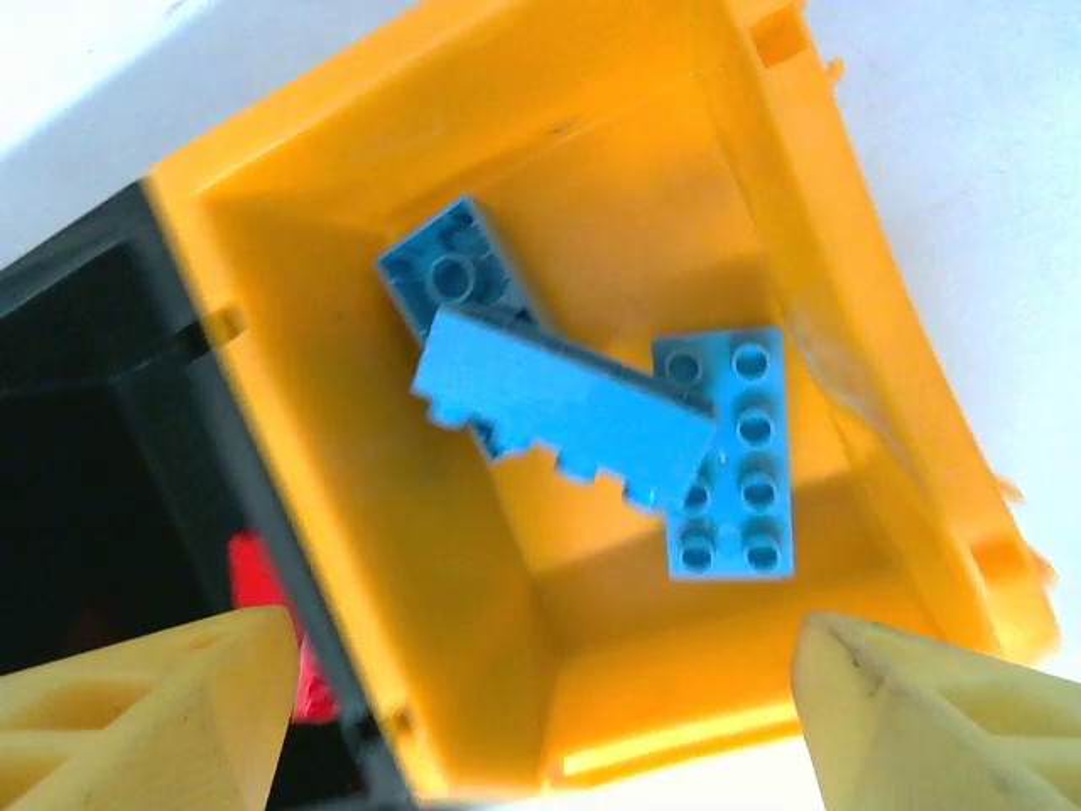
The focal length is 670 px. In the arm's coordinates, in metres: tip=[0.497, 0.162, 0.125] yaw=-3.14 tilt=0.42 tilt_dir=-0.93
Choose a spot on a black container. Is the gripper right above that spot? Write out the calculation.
Black container: at (102, 423)
Where the gripper would land: (636, 477)
Gap right in the image ≈ -0.183 m
Gap up in the image ≈ 0.009 m
Image right, in the arm's axes = (cos(yaw), sin(yaw)) = (cos(-3.14), sin(-3.14)) = (-1.000, -0.002)
Image up, in the arm's axes = (-sin(yaw), cos(yaw)) = (0.002, -1.000)
Move = gap right · image right + gap up · image up = -0.183 · (-1.000, -0.002) + 0.009 · (0.002, -1.000) = (0.183, -0.009) m
Target = tip + move = (0.497, 0.162) + (0.183, -0.009) = (0.680, 0.153) m
Distance to move = √(0.183² + (-0.009)²) = 0.183 m
Lined up (within 0.02 m)? 0.183 ≥ 0.02, so no
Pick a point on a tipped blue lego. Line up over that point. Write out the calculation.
Tipped blue lego: at (558, 414)
Where the gripper would land: (636, 477)
Gap right in the image ≈ -0.010 m
Gap up in the image ≈ 0.026 m
Image right, in the arm's axes = (cos(yaw), sin(yaw)) = (cos(-3.14), sin(-3.14)) = (-1.000, -0.002)
Image up, in the arm's axes = (-sin(yaw), cos(yaw)) = (0.002, -1.000)
Move = gap right · image right + gap up · image up = -0.010 · (-1.000, -0.002) + 0.026 · (0.002, -1.000) = (0.010, -0.026) m
Target = tip + move = (0.497, 0.162) + (0.010, -0.026) = (0.507, 0.136) m
Distance to move = √(0.010² + (-0.026)²) = 0.028 m
Lined up already (within 0.02 m)? 0.028 ≥ 0.02, so no
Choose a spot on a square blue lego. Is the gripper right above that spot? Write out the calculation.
Square blue lego: at (443, 271)
Where the gripper would land: (636, 477)
Gap right in the image ≈ -0.051 m
Gap up in the image ≈ 0.058 m
Image right, in the arm's axes = (cos(yaw), sin(yaw)) = (cos(-3.14), sin(-3.14)) = (-1.000, -0.002)
Image up, in the arm's axes = (-sin(yaw), cos(yaw)) = (0.002, -1.000)
Move = gap right · image right + gap up · image up = -0.051 · (-1.000, -0.002) + 0.058 · (0.002, -1.000) = (0.051, -0.058) m
Target = tip + move = (0.497, 0.162) + (0.051, -0.058) = (0.548, 0.104) m
Distance to move = √(0.051² + (-0.058)²) = 0.077 m
Lined up (within 0.02 m)? 0.077 ≥ 0.02, so no
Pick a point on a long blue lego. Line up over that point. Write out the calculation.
Long blue lego: at (730, 465)
Where the gripper would land: (636, 477)
Gap right in the image ≈ 0.026 m
Gap up in the image ≈ 0.009 m
Image right, in the arm's axes = (cos(yaw), sin(yaw)) = (cos(-3.14), sin(-3.14)) = (-1.000, -0.002)
Image up, in the arm's axes = (-sin(yaw), cos(yaw)) = (0.002, -1.000)
Move = gap right · image right + gap up · image up = 0.026 · (-1.000, -0.002) + 0.009 · (0.002, -1.000) = (-0.026, -0.009) m
Target = tip + move = (0.497, 0.162) + (-0.026, -0.009) = (0.471, 0.153) m
Distance to move = √((-0.026)² + (-0.009)²) = 0.028 m
Lined up already (within 0.02 m)? 0.028 ≥ 0.02, so no
